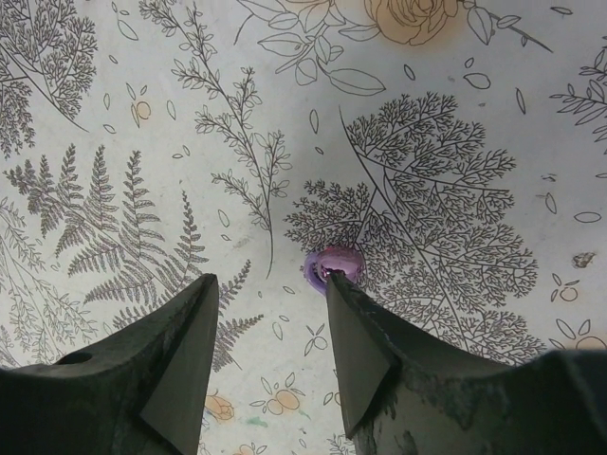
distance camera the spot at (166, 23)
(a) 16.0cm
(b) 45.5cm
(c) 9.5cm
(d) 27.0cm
(a) 16.0cm
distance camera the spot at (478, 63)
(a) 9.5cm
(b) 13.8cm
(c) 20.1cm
(b) 13.8cm
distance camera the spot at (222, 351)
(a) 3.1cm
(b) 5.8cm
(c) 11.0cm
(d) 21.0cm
(d) 21.0cm
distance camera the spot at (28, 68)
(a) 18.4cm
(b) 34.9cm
(a) 18.4cm
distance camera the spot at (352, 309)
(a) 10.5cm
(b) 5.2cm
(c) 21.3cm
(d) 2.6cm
(a) 10.5cm
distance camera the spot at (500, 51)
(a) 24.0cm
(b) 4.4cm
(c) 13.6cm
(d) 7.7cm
(c) 13.6cm
